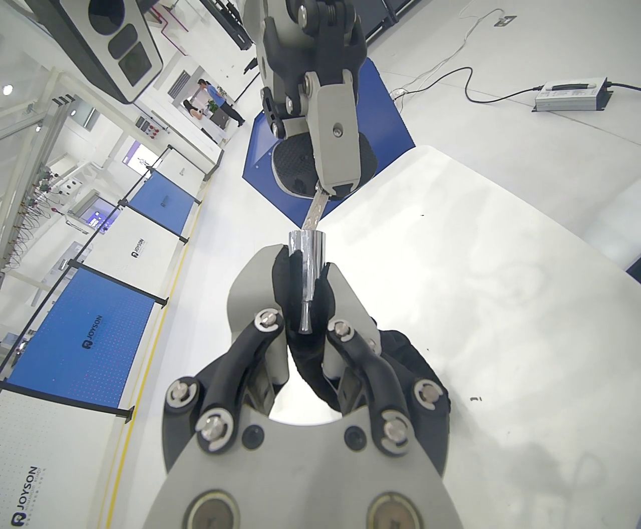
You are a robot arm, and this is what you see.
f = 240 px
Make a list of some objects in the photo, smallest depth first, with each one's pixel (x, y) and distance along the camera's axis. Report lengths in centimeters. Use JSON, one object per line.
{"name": "blue partition panel", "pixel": [378, 118], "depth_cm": 57.7}
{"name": "blue partition panel", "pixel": [84, 349], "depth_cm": 229.4}
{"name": "white partition panel", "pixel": [136, 251], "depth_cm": 346.2}
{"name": "blue partition panel", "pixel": [160, 199], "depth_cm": 442.3}
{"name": "white partition panel", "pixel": [173, 166], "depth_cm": 532.6}

